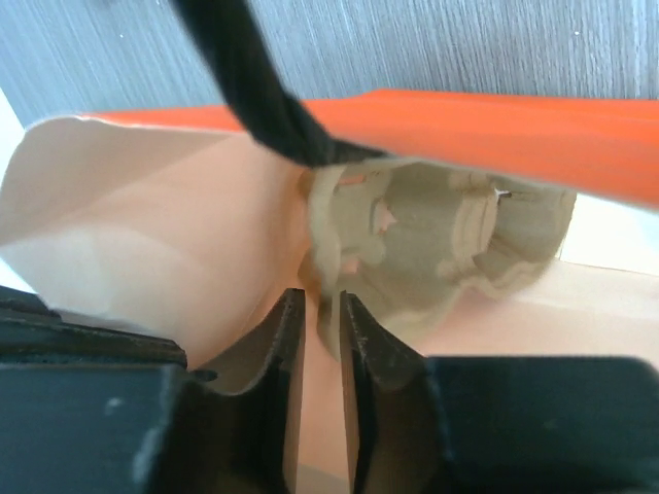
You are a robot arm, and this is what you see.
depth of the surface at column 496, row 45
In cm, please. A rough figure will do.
Its depth is about 26 centimetres.
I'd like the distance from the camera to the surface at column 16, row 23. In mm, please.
Somewhere near 457 millimetres.
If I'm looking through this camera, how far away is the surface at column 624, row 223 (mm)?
It's 269 millimetres away.
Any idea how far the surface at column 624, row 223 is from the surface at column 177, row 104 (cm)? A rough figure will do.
Approximately 40 centimetres.
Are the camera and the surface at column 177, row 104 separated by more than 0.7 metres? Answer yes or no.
No
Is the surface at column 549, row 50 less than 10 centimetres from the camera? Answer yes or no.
No
